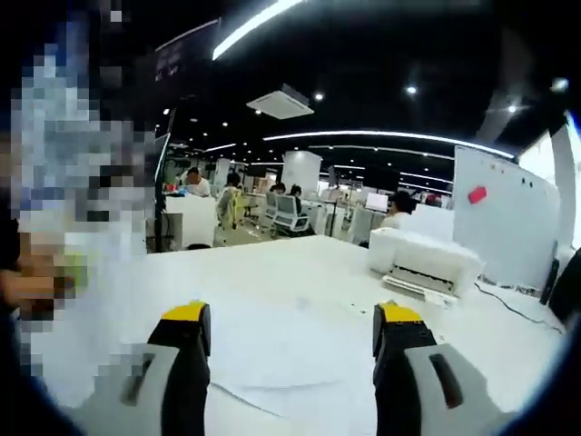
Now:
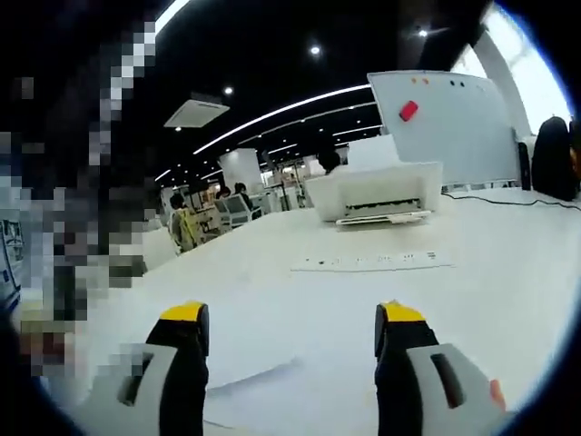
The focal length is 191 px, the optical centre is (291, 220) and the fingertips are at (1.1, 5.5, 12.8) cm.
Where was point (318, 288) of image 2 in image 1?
[354, 335]
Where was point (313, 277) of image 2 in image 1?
[352, 321]
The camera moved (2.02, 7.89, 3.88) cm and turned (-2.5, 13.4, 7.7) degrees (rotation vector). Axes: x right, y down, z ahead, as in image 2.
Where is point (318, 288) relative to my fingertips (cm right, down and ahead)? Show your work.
Match in image 1: (354, 335)
Lens distortion: too large to triangulate
Depth ≈ 32.2 cm
Right of the camera ≈ 4.8 cm
Down from the camera ≈ 12.1 cm
From the fingertips = (right, down, depth) − fingertips = (4.8, 12.1, 32.2) − (1.1, 5.5, 12.8) = (3.7, 6.6, 19.4) cm
If I closed now, would that point be between the fingertips? no
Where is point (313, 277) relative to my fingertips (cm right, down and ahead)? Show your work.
Match in image 1: (352, 321)
Lens distortion: too large to triangulate
Depth ≈ 35.6 cm
Right of the camera ≈ 4.3 cm
Down from the camera ≈ 11.1 cm
From the fingertips = (right, down, depth) − fingertips = (4.3, 11.1, 35.6) − (1.1, 5.5, 12.8) = (3.2, 5.6, 22.8) cm
If I closed now, would that point be between the fingertips? no
